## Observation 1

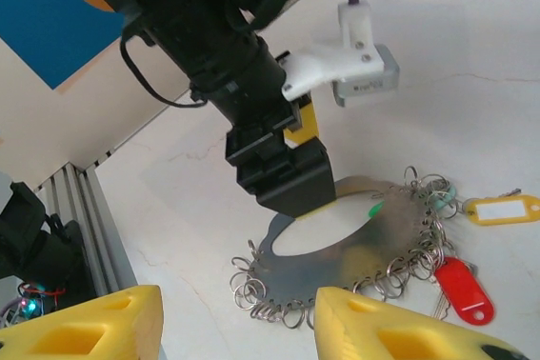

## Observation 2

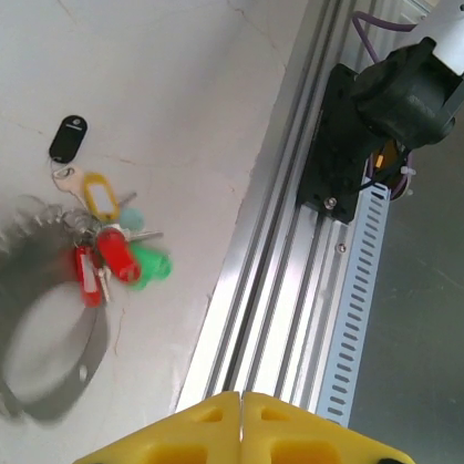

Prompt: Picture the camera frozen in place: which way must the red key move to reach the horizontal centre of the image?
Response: Right

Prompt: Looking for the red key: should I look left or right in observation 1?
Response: Right

